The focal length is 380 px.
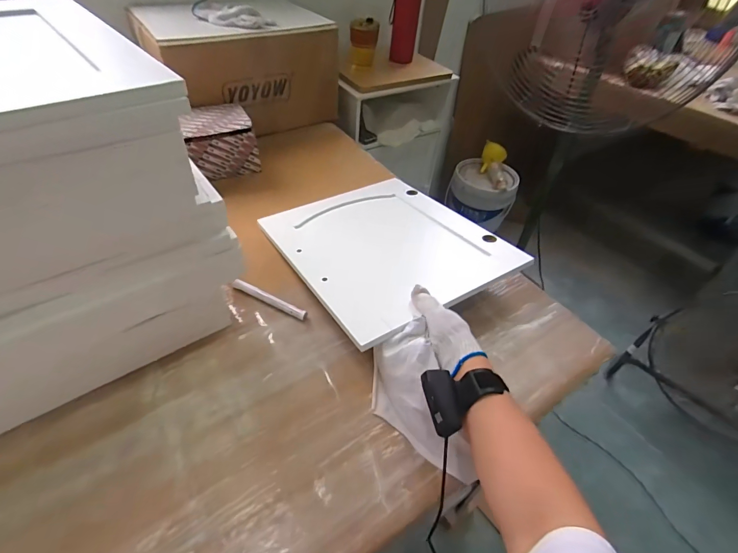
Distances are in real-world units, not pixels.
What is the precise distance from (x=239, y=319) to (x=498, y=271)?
41.2 cm

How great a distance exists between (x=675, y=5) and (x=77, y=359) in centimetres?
259.1

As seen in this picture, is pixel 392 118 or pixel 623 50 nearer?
pixel 392 118

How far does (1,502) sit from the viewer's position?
396 millimetres

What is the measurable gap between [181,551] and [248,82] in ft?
2.960

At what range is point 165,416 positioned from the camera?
472 mm

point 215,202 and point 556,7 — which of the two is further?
point 556,7

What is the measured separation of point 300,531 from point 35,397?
34.2 centimetres

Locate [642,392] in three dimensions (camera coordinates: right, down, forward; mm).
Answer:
(986, 416, 1355)

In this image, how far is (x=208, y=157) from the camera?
78.7cm

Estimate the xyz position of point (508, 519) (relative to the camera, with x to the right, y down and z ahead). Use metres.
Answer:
(0.125, 0.217, 0.336)

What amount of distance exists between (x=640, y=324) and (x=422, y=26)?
1344 mm

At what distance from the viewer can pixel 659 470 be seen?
1213 mm

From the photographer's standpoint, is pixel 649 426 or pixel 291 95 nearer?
pixel 291 95

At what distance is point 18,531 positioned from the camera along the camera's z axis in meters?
0.379

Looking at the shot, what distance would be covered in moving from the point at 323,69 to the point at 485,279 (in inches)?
28.46

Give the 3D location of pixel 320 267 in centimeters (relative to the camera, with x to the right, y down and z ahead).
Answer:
(-8.0, -1.5, 62.4)

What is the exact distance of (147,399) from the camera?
484mm

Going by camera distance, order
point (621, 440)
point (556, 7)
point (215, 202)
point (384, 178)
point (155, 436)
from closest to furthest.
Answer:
point (215, 202), point (155, 436), point (384, 178), point (621, 440), point (556, 7)

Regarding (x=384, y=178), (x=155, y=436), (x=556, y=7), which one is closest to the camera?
(x=155, y=436)

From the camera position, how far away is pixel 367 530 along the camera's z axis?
15.91 inches

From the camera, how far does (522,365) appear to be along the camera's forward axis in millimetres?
565

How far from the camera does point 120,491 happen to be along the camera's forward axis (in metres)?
0.409
